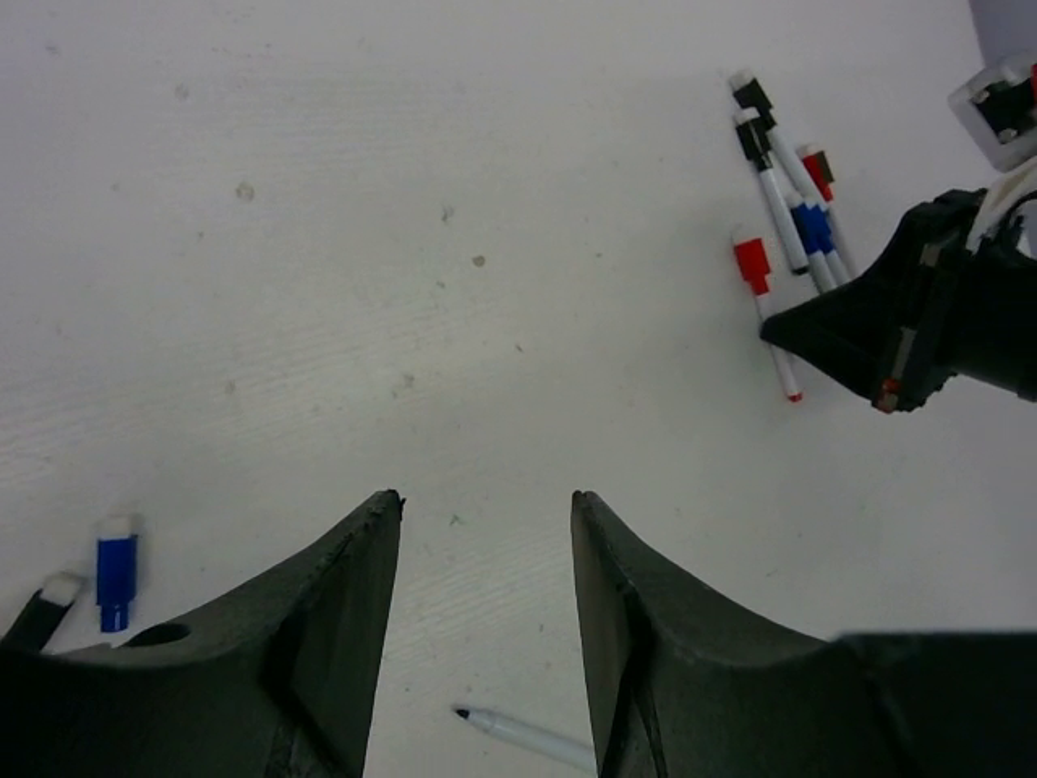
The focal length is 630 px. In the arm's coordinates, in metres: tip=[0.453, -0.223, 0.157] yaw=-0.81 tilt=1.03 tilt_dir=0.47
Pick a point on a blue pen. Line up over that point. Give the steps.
Blue pen: at (801, 214)
Spot straight below the gripper: (364, 486)
Offset right in the image ≈ 0.272 m
Offset up in the image ≈ 0.172 m
Image right, in the arm's axes = (cos(yaw), sin(yaw)) = (cos(-0.81), sin(-0.81)) = (0.689, -0.724)
Image up, in the arm's axes = (-sin(yaw), cos(yaw)) = (0.724, 0.689)
Move = offset right × image right + offset up × image up = 0.272 × (0.689, -0.724) + 0.172 × (0.724, 0.689) = (0.312, -0.078) m
New position = tip + move = (0.453, -0.223) + (0.312, -0.078) = (0.765, -0.301) m
Length of the move = √(0.312² + (-0.078)²) = 0.322 m
Lined up before moving (within 0.02 m)? 0.322 ≥ 0.02, so no
